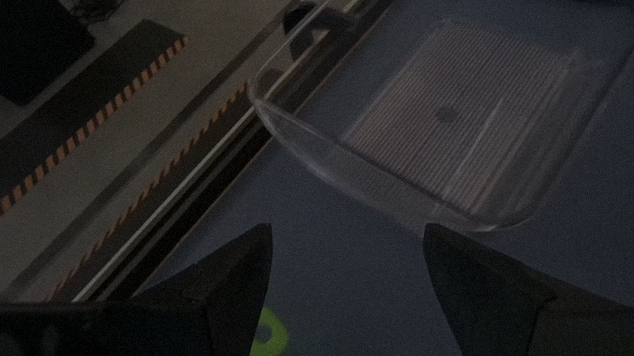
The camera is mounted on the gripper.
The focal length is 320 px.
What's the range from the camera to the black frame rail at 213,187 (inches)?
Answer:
about 10 inches
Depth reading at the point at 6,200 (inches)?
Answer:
about 63 inches
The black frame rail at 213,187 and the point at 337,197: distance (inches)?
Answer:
about 4 inches
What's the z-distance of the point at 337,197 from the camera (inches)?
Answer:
about 9 inches
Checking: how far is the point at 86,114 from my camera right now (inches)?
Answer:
about 69 inches
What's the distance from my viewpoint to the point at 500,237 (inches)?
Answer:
about 8 inches
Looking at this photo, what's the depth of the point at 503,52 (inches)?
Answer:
about 10 inches
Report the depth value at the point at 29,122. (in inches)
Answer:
about 73 inches
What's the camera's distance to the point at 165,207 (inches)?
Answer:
about 10 inches
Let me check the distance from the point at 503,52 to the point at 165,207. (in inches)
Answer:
about 12 inches
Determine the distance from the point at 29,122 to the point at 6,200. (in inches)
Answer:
about 20 inches
